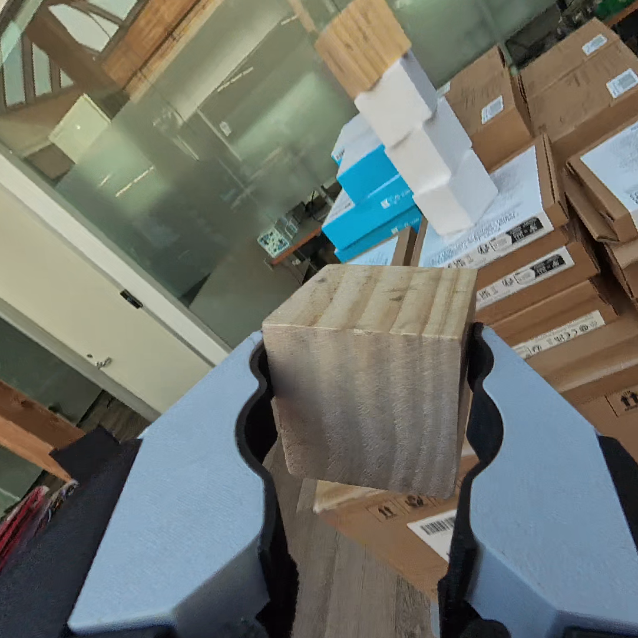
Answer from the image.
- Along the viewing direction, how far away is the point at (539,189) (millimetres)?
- 401 millimetres.
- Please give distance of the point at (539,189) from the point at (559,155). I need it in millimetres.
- 141 millimetres.
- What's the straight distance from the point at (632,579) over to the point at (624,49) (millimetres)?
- 661 millimetres.
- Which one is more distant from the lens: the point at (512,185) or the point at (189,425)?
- The point at (512,185).
